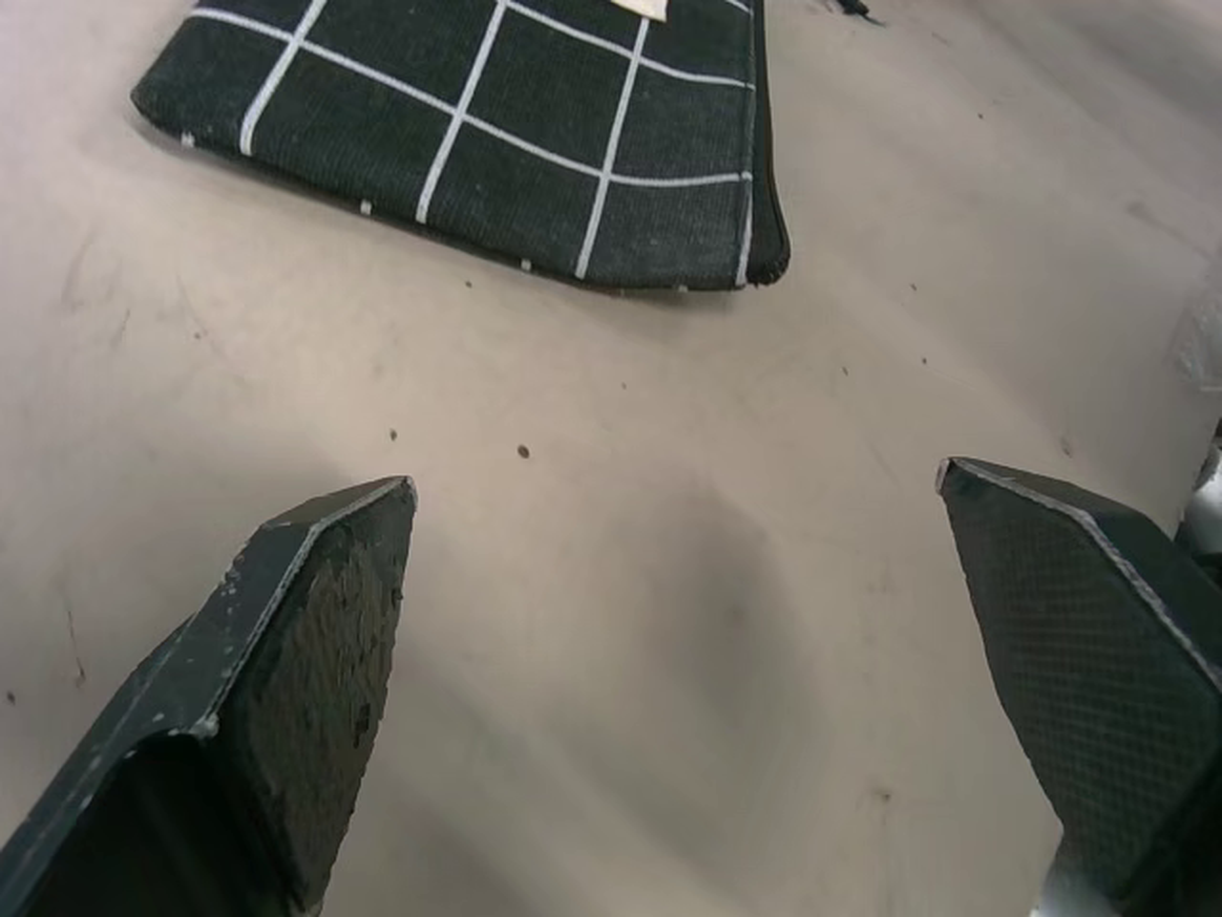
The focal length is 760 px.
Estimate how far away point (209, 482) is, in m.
0.111
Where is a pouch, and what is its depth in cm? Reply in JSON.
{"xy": [497, 134], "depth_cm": 15.1}
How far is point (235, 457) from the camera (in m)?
0.114
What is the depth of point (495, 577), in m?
0.118
